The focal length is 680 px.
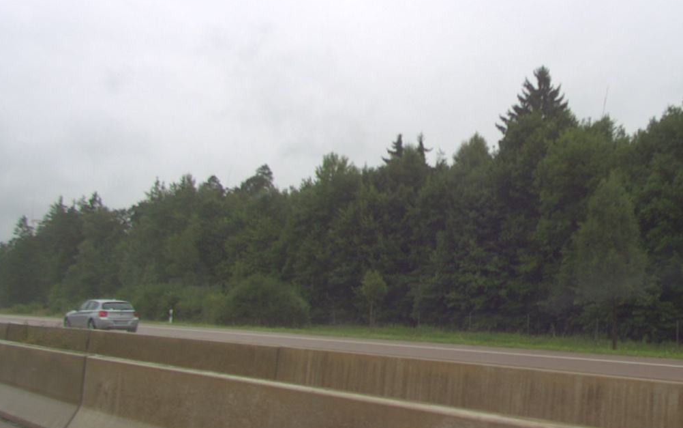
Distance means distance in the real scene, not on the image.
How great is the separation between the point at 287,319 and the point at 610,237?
28806 millimetres

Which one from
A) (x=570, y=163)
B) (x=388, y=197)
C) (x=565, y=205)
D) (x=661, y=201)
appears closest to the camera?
(x=661, y=201)

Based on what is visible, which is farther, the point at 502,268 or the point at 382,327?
the point at 382,327

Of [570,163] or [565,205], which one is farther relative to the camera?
[565,205]

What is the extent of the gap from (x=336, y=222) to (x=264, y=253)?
14251mm

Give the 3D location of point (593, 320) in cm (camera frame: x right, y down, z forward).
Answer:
(1702, 693, 4372)

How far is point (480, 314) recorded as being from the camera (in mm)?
53609

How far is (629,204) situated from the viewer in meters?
33.2

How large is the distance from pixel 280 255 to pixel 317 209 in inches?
340

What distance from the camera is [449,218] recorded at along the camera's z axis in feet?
188

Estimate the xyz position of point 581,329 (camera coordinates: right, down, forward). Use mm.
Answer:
(18136, 8385, 48957)

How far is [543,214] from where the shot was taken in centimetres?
4999

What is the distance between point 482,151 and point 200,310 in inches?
1382

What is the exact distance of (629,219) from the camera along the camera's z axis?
3316 centimetres

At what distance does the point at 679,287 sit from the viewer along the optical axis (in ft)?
130

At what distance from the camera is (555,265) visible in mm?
48210

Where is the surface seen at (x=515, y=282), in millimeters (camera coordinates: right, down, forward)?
(13362, 5088, 50805)

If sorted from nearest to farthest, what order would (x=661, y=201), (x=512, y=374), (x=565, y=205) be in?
(x=512, y=374) → (x=661, y=201) → (x=565, y=205)

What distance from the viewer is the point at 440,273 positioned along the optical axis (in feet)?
181

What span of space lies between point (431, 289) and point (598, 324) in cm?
1485

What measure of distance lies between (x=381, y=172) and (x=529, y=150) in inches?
754

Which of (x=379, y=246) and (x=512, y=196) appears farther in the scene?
(x=379, y=246)

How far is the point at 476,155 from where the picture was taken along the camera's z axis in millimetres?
71258
